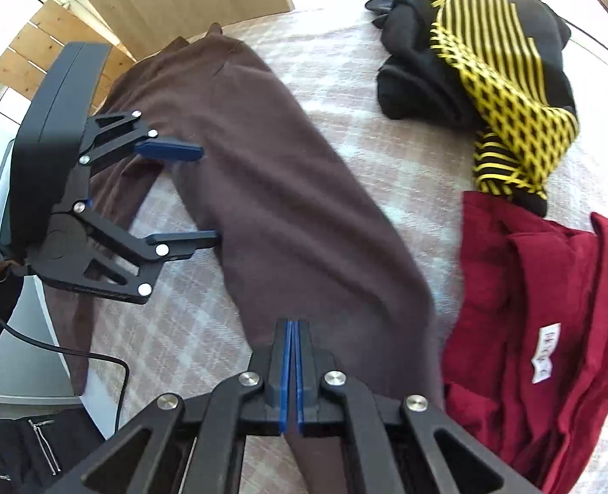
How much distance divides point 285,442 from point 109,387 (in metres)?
0.187

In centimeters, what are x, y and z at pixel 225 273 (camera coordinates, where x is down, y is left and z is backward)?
(1.6, 4.6, -15.0)

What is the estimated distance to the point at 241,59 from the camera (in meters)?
0.202

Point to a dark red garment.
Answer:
(551, 323)

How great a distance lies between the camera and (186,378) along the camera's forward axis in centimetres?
15.0

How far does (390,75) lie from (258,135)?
9.5 centimetres

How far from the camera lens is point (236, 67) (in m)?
0.197

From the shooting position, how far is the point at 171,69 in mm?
236

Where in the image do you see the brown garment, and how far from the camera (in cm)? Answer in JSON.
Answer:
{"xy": [293, 211], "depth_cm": 14.2}

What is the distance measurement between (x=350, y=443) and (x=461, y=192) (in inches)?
5.22

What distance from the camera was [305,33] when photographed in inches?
8.28

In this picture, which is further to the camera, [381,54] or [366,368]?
[381,54]

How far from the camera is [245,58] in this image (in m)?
0.201

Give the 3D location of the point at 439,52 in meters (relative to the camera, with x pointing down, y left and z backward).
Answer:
(-0.108, -0.076, -0.101)

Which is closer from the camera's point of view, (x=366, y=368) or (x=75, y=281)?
(x=75, y=281)

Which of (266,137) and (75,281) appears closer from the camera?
(75,281)

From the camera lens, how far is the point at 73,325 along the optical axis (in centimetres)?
18.5

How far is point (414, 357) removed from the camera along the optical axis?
10.2 centimetres

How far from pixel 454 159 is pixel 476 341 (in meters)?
0.101
